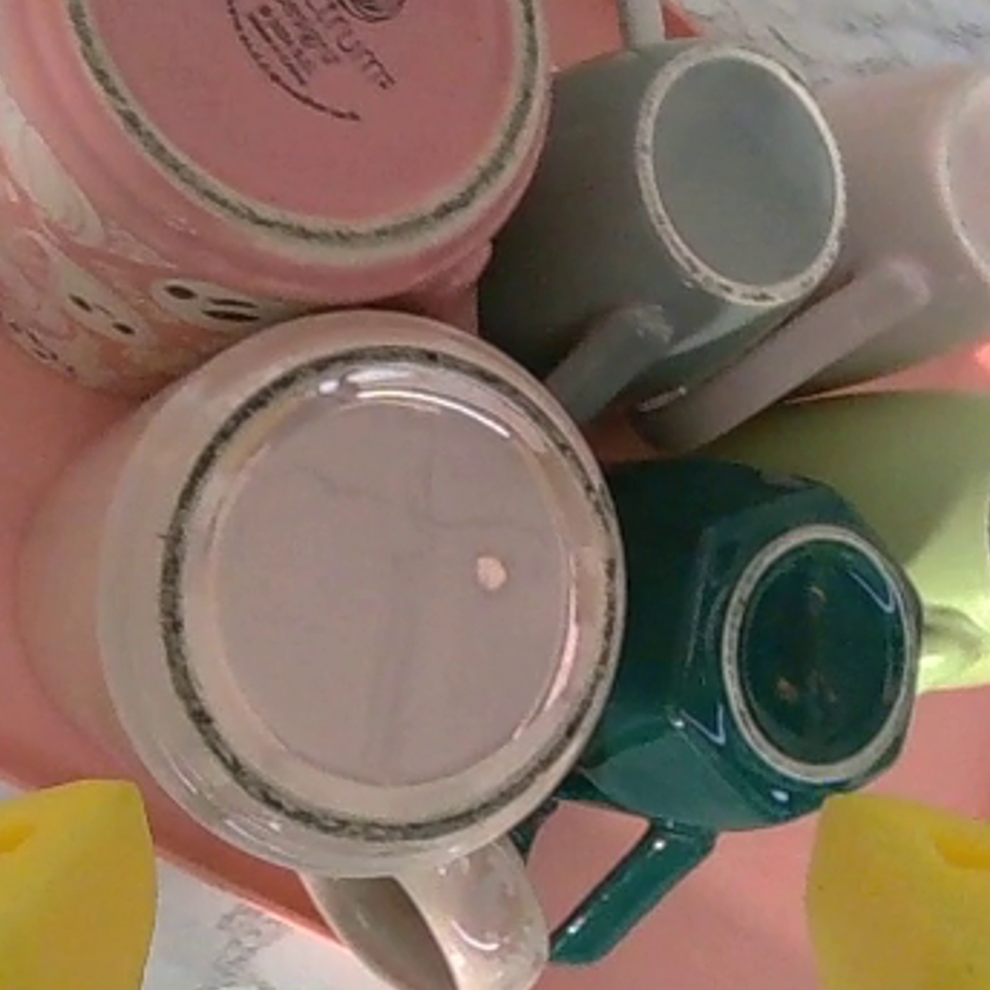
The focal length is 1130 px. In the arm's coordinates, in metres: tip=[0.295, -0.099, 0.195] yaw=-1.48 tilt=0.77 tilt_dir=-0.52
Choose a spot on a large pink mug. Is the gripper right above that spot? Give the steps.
Large pink mug: at (263, 53)
Going straight down, the gripper lands at: (255, 752)
Error right in the image ≈ -0.001 m
Error up in the image ≈ 0.098 m
Image right, in the arm's axes = (cos(yaw), sin(yaw)) = (cos(-1.48), sin(-1.48)) = (0.091, -0.996)
Image up, in the arm's axes = (-sin(yaw), cos(yaw)) = (0.996, 0.091)
Move = error right × image right + error up × image up = -0.001 × (0.091, -0.996) + 0.098 × (0.996, 0.091) = (0.098, 0.010) m
Target = tip + move = (0.295, -0.099) + (0.098, 0.010) = (0.393, -0.089) m
Distance to move = √(0.098² + 0.010²) = 0.099 m
Lined up (within 0.02 m)? 0.099 ≥ 0.02, so no
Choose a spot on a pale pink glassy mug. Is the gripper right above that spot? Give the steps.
Pale pink glassy mug: at (378, 571)
Going straight down, the gripper lands at: (255, 752)
Error right in the image ≈ 0.018 m
Error up in the image ≈ 0.024 m
Image right, in the arm's axes = (cos(yaw), sin(yaw)) = (cos(-1.48), sin(-1.48)) = (0.091, -0.996)
Image up, in the arm's axes = (-sin(yaw), cos(yaw)) = (0.996, 0.091)
Move = error right × image right + error up × image up = 0.018 × (0.091, -0.996) + 0.024 × (0.996, 0.091) = (0.026, -0.016) m
Target = tip + move = (0.295, -0.099) + (0.026, -0.016) = (0.321, -0.115) m
Distance to move = √(0.026² + (-0.016)²) = 0.031 m
Lined up (within 0.02 m)? 0.031 ≥ 0.02, so no
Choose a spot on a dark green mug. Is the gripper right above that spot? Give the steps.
Dark green mug: at (781, 646)
Going straight down, the gripper lands at: (255, 752)
Error right in the image ≈ 0.098 m
Error up in the image ≈ 0.012 m
Image right, in the arm's axes = (cos(yaw), sin(yaw)) = (cos(-1.48), sin(-1.48)) = (0.091, -0.996)
Image up, in the arm's axes = (-sin(yaw), cos(yaw)) = (0.996, 0.091)
Move = error right × image right + error up × image up = 0.098 × (0.091, -0.996) + 0.012 × (0.996, 0.091) = (0.021, -0.097) m
Target = tip + move = (0.295, -0.099) + (0.021, -0.097) = (0.316, -0.196) m
Distance to move = √(0.021² + (-0.097)²) = 0.099 m
Lined up (within 0.02 m)? 0.099 ≥ 0.02, so no
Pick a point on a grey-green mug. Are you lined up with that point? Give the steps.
Grey-green mug: at (680, 188)
Going straight down, the gripper lands at: (255, 752)
Error right in the image ≈ 0.082 m
Error up in the image ≈ 0.097 m
Image right, in the arm's axes = (cos(yaw), sin(yaw)) = (cos(-1.48), sin(-1.48)) = (0.091, -0.996)
Image up, in the arm's axes = (-sin(yaw), cos(yaw)) = (0.996, 0.091)
Move = error right × image right + error up × image up = 0.082 × (0.091, -0.996) + 0.097 × (0.996, 0.091) = (0.104, -0.073) m
Target = tip + move = (0.295, -0.099) + (0.104, -0.073) = (0.399, -0.172) m
Distance to move = √(0.104² + (-0.073)²) = 0.127 m
Lined up (within 0.02 m)? 0.127 ≥ 0.02, so no
